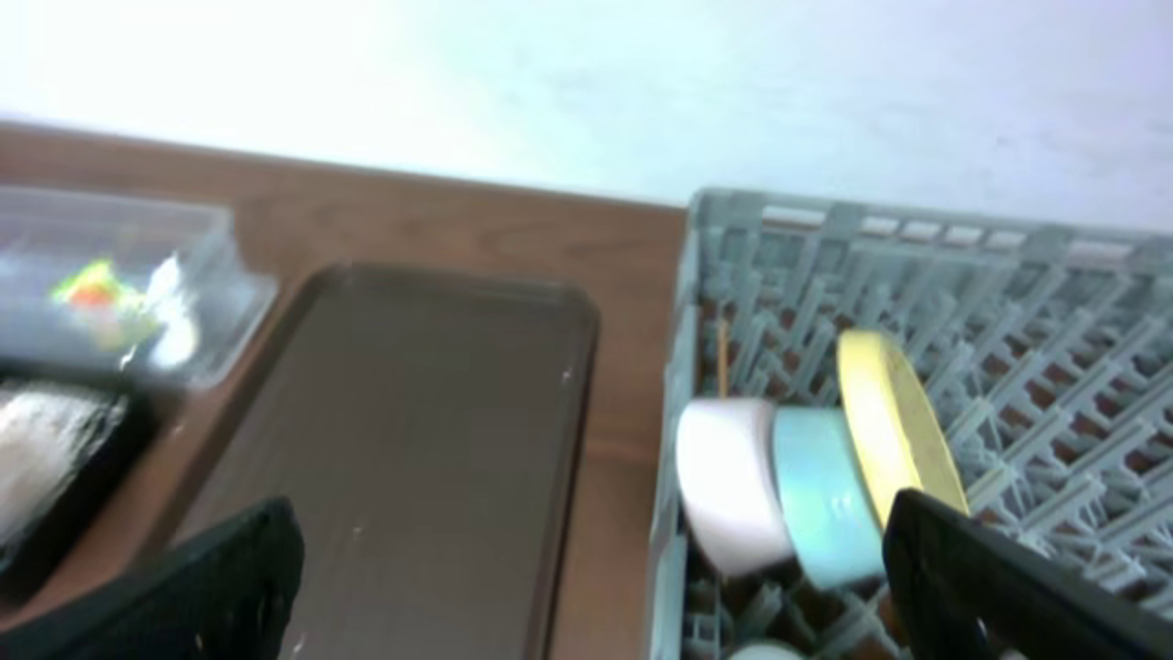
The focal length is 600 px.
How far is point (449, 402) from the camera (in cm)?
52.1
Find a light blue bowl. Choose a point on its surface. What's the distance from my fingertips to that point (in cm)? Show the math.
Where the fingertips would meet: at (579, 546), depth ≈ 9.5 cm
Light blue bowl: at (833, 523), depth ≈ 34.1 cm
Forward = object depth - fingertip depth = 34.1 - 9.5 = 24.6 cm
Right of the fingertips ≈ 14.5 cm
Down from the fingertips ≈ 7.8 cm
Total distance = √(forward² + right² + down²) = √(24.6² + 14.5² + 7.8²) = 29.6 cm
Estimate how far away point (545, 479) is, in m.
0.473
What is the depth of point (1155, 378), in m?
0.510
